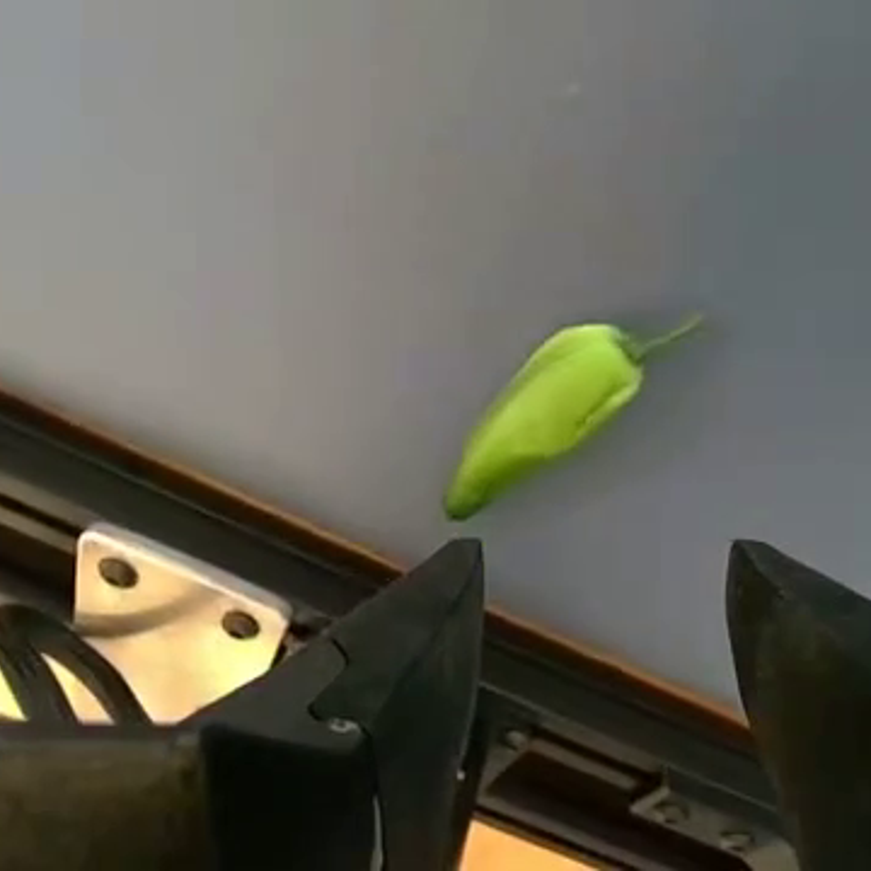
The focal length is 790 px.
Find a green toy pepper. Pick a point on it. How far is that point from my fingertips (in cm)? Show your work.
Where the fingertips would meet: at (585, 581), depth ≈ 11.0 cm
Green toy pepper: at (555, 414), depth ≈ 14.4 cm
Forward = object depth - fingertip depth = 14.4 - 11.0 = 3.4 cm
Right of the fingertips ≈ -0.2 cm
Down from the fingertips ≈ -2.4 cm
Total distance = sqrt(forward^2 + right^2 + down^2) = sqrt(3.4^2 + (-0.2)^2 + (-2.4)^2) = 4.2 cm
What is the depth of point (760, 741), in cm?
8.2
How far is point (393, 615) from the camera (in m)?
0.081
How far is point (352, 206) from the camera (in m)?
0.133
